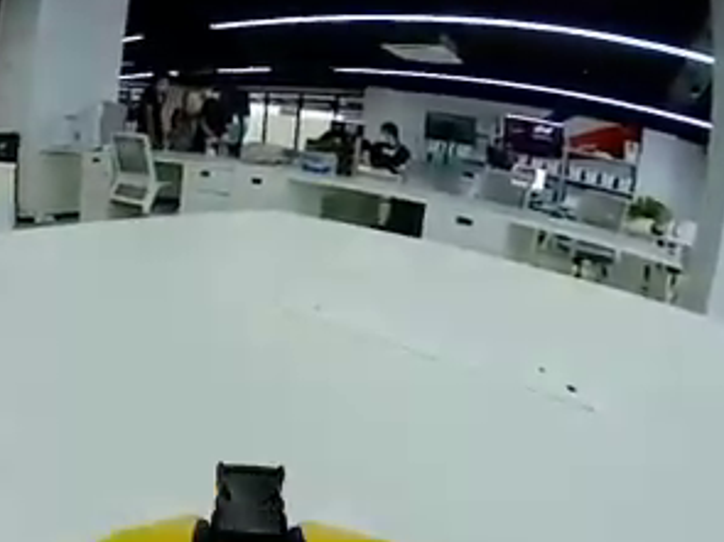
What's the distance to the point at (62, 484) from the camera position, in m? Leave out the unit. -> 0.174
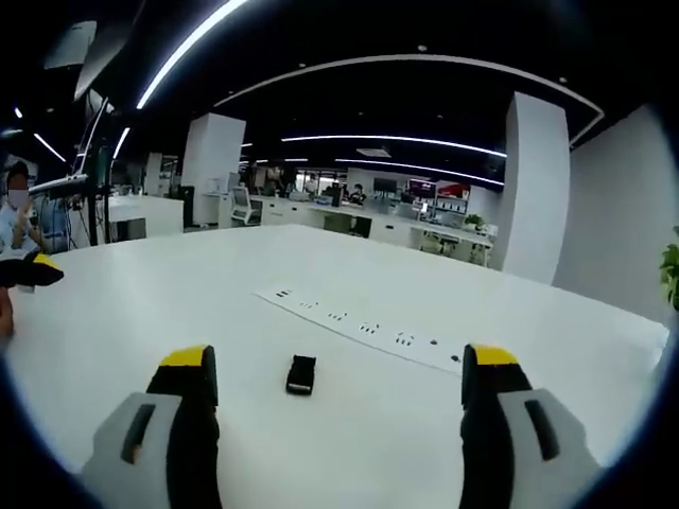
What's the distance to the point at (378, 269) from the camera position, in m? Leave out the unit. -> 0.482
